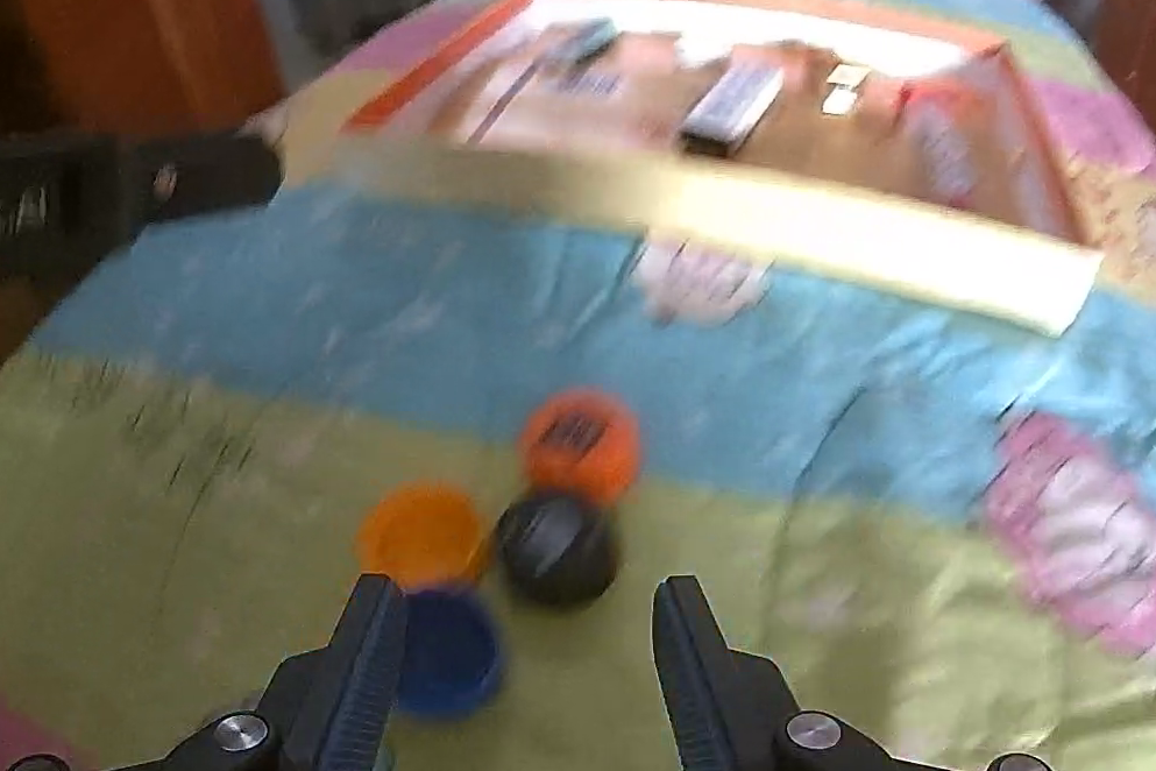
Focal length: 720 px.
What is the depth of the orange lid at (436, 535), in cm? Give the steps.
Actual size ≈ 3.3 cm
Edge pixels: (356, 535), (486, 535)
Size in the image = 486 − 356 = 130 px
Depth = focal length × actual size ÷ size in the image = 720 × 3.3 ÷ 130 = 18.3 cm
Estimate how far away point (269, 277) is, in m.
0.267
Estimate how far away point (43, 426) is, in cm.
22.4
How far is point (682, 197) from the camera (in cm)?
23.9
